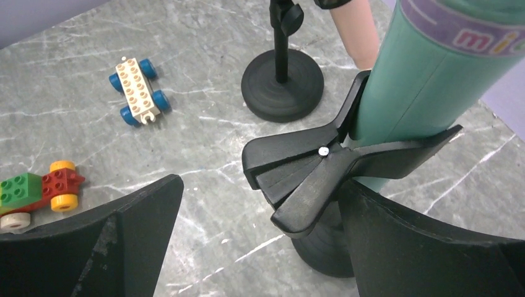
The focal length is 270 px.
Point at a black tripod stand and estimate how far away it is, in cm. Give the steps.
Pixel: (283, 80)
Opposite edges: (261, 53), (322, 76)
Size in pixels = sqrt((322 - 261)^2 + (76 - 53)^2) = 65 px
True size ≈ 9.4 cm
Distance from the camera = focal length * true size / size in pixels = 270 * 9.4 / 65 = 39.0 cm
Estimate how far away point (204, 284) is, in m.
0.301
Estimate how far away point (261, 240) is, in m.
0.312
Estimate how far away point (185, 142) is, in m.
0.367
